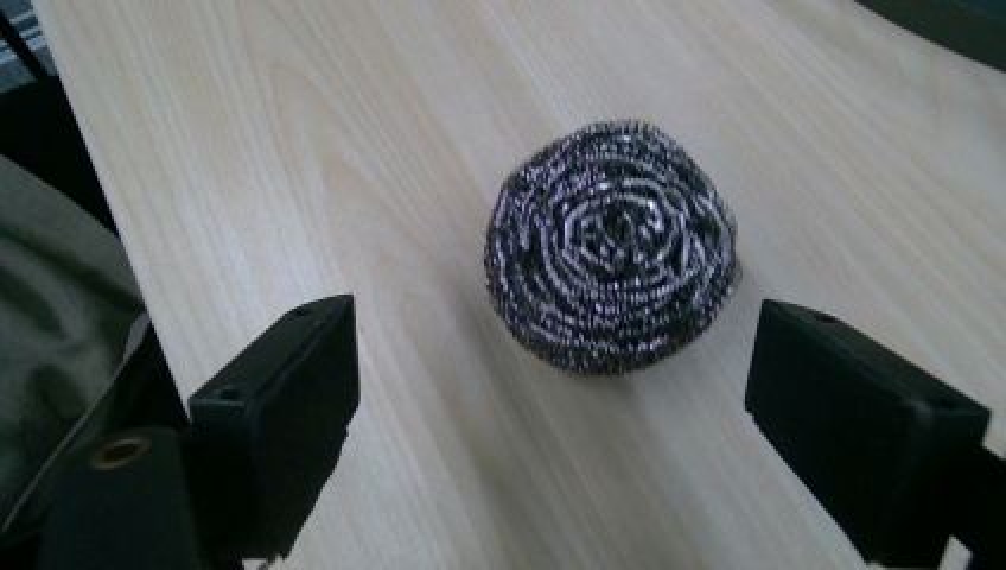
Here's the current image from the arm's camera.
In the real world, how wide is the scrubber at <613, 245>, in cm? 6 cm
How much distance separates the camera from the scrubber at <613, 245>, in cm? 11 cm
